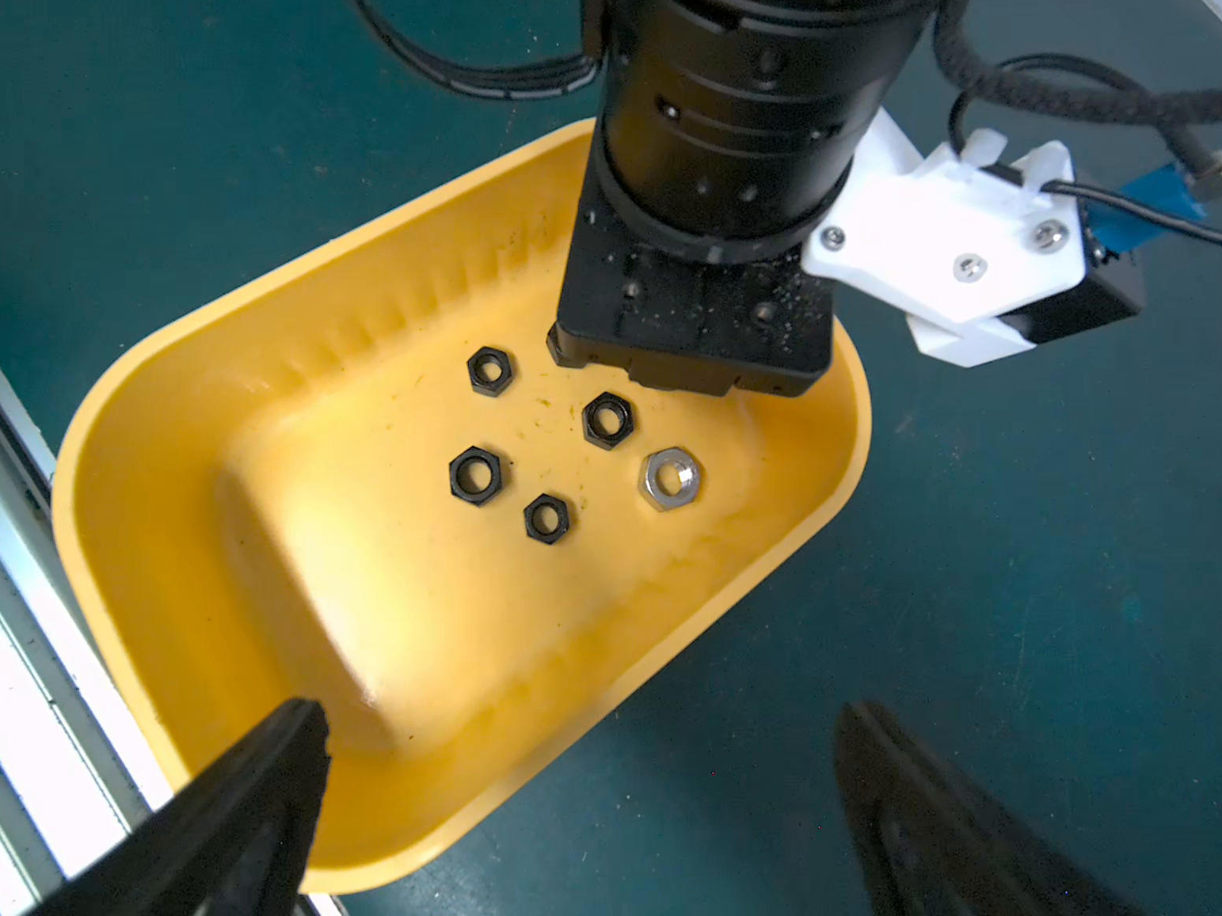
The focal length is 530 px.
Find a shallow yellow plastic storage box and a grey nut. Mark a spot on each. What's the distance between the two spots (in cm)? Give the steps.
Shallow yellow plastic storage box: pixel (279, 557), depth ~ 21.4 cm
Grey nut: pixel (690, 475), depth ~ 23.9 cm
Difference across the image ~ 17.4 cm
Depth difference = 23.9 - 21.4 = 2.5 cm
Straight-line distance = sqrt(difference across the image**2 + depth difference**2) = sqrt(17.4**2 + 2.5**2) = 17.6 cm
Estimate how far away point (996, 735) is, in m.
0.245
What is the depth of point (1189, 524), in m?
0.290
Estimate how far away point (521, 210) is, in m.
0.215
